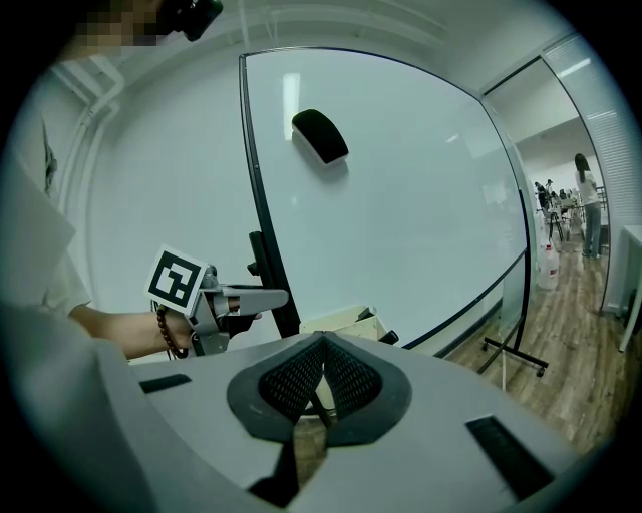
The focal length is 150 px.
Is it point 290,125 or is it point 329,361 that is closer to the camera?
point 329,361

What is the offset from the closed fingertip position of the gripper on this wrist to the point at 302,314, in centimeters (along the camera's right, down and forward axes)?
(-2.9, 5.4, 15.3)

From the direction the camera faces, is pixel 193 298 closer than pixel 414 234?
Yes

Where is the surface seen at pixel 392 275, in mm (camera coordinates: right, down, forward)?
(141, 41, 286)

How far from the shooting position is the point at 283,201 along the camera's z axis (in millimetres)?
248

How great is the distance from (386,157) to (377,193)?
94mm

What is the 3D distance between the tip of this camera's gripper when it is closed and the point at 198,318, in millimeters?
136

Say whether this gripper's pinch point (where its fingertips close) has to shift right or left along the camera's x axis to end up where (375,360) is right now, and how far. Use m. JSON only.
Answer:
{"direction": "right", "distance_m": 0.033}

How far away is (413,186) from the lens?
290 mm

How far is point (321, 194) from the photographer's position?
0.845 ft

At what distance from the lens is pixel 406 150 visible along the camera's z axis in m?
0.286

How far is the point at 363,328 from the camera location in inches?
9.20

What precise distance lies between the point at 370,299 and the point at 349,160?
0.272 meters

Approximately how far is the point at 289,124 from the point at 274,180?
0.131 meters

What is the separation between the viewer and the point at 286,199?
24.8 cm

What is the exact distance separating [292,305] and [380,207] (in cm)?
24.6

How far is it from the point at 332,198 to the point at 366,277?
6.19 inches

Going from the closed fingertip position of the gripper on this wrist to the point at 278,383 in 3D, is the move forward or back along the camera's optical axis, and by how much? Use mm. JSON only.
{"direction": "back", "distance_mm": 53}

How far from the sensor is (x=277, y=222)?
248 millimetres

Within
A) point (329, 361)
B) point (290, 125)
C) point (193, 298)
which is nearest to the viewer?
point (329, 361)

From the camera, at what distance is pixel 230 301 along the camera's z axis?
0.171 meters

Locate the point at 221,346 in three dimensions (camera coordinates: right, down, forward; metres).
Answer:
(-0.130, 0.118, 0.156)

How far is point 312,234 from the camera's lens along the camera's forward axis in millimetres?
258

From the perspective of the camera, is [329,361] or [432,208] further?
[432,208]

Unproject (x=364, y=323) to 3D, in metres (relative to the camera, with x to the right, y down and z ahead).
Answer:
(0.071, 0.115, 0.237)

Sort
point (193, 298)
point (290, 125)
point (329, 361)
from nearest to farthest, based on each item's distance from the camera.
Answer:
point (329, 361) → point (193, 298) → point (290, 125)

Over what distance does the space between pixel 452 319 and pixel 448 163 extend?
432mm
